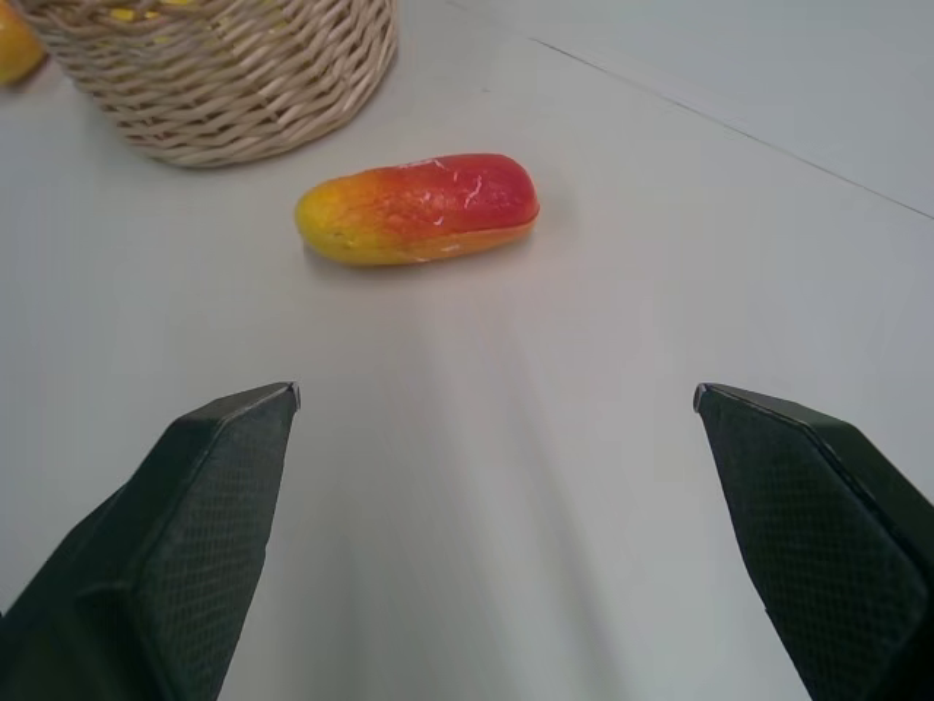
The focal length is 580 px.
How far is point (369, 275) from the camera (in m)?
0.292
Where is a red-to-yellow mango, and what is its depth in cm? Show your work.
Location: (445, 205)
Edges: (303, 233), (534, 190)
Size in the image = √((534 − 303)² + (233 − 190)²) = 235 px
Actual size ≈ 10.7 cm
Depth = focal length × actual size / size in the image = 580 × 10.7 / 235 = 26.4 cm
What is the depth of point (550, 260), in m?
0.279
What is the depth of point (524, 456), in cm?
23.3
